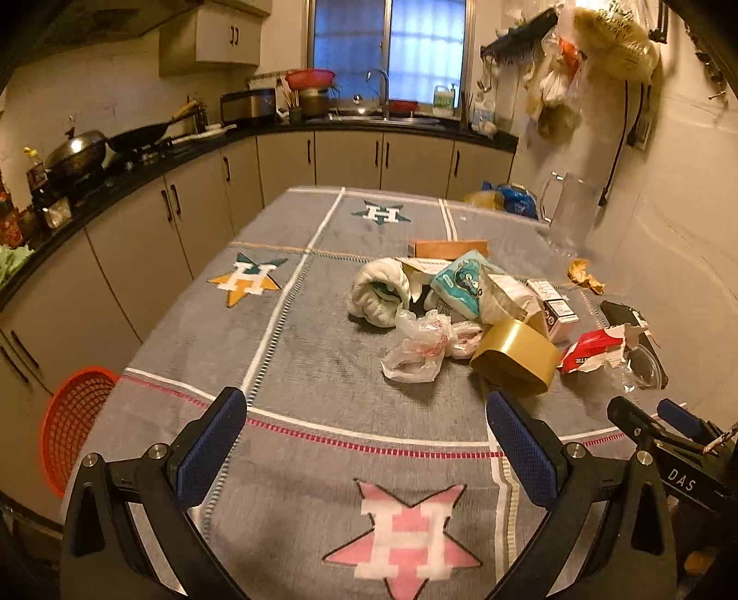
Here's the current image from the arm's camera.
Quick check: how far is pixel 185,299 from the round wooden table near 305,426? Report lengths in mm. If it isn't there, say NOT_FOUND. NOT_FOUND
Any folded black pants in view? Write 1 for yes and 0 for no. 0
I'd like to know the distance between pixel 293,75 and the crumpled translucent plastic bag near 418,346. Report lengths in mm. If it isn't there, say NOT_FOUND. 1918
